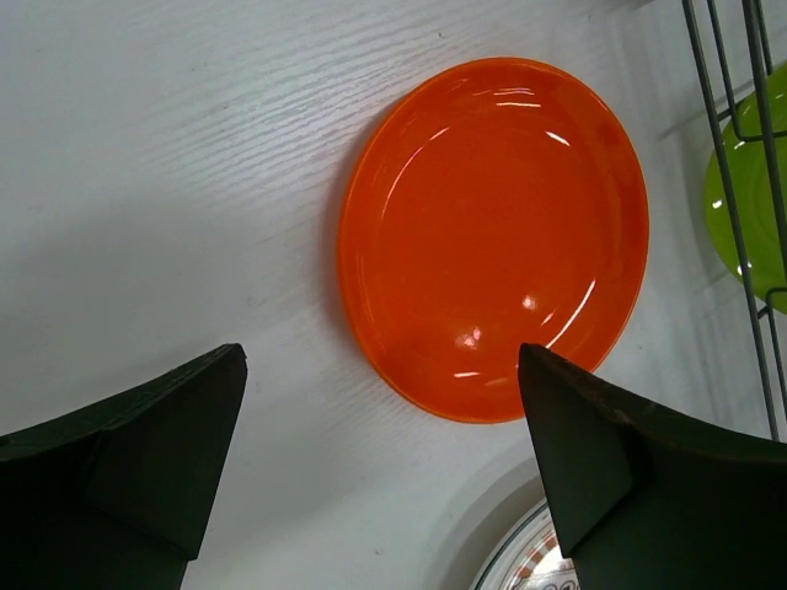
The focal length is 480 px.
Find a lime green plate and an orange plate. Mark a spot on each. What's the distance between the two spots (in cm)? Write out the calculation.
Lime green plate: pixel (747, 156), depth ≈ 22.6 cm
Orange plate: pixel (493, 230), depth ≈ 20.7 cm
Difference in the image plane ≈ 13.1 cm
Depth difference = 22.6 - 20.7 = 1.9 cm
Distance = √(difference in the image plane² + depth difference²) = √(13.1² + 1.9²) = 13.2 cm
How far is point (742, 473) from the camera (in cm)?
5.2
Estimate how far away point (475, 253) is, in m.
0.205
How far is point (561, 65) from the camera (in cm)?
20.9
